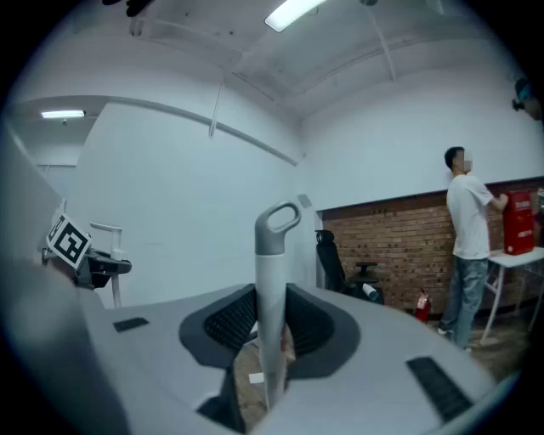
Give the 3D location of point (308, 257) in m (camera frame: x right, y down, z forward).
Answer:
(0.512, 0.552, 1.740)

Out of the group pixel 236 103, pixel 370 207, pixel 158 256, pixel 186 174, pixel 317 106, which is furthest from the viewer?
pixel 317 106

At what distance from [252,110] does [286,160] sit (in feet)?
2.52

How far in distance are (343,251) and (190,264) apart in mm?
1733

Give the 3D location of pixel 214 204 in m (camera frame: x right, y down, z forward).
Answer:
(-0.470, -0.112, 0.980)

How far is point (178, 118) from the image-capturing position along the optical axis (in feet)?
2.48

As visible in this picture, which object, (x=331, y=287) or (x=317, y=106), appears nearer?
(x=331, y=287)

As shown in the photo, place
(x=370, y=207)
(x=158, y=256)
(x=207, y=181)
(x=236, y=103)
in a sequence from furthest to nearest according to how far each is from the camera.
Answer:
(x=370, y=207) > (x=236, y=103) > (x=207, y=181) > (x=158, y=256)

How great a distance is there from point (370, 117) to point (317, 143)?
832 mm

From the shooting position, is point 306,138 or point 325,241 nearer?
point 325,241

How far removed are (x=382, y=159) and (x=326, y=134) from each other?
2.885ft

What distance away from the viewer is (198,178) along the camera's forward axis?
89.6cm

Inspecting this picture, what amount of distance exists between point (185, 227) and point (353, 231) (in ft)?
5.92

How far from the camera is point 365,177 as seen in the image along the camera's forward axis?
4.191 feet

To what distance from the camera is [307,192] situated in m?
1.82

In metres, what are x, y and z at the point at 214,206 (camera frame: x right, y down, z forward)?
(-0.469, -0.098, 0.979)

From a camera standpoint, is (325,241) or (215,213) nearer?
(215,213)

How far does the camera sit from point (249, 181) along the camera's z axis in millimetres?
1233

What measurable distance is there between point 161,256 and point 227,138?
3.728 feet

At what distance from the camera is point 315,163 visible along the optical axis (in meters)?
1.75

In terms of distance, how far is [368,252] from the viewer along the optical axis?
133.3cm

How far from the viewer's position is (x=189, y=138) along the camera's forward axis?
838 millimetres

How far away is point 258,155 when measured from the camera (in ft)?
4.41
